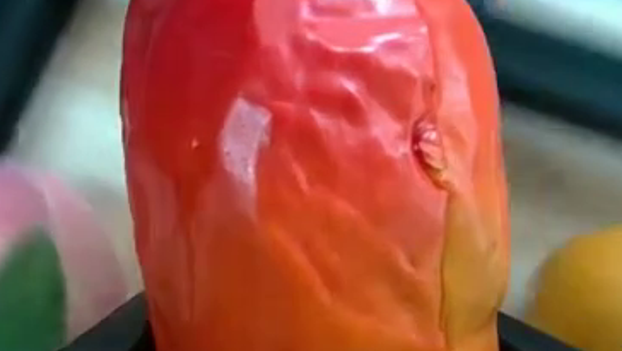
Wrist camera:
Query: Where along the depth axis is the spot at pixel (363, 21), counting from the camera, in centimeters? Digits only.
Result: 7.3
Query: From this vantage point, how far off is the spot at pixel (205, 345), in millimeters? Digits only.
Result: 70
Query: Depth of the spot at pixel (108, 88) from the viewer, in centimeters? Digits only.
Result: 16.7
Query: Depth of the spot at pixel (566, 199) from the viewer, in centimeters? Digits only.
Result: 15.2
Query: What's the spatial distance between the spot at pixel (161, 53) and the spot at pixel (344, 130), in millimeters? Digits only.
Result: 29
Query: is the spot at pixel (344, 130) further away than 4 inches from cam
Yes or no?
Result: no
